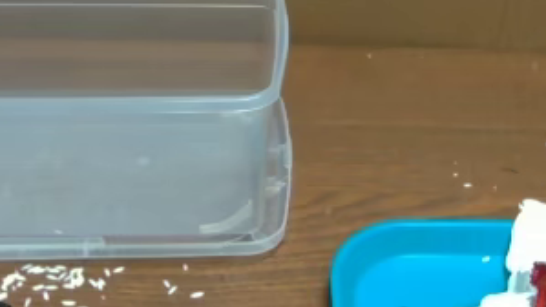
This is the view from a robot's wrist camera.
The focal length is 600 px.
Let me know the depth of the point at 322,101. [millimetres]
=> 519 millimetres.
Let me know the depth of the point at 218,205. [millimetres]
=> 353 millimetres.
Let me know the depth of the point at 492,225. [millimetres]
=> 346 millimetres.
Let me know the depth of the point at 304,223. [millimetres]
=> 383 millimetres.
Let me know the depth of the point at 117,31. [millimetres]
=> 459 millimetres.
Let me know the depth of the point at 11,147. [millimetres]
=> 326 millimetres.
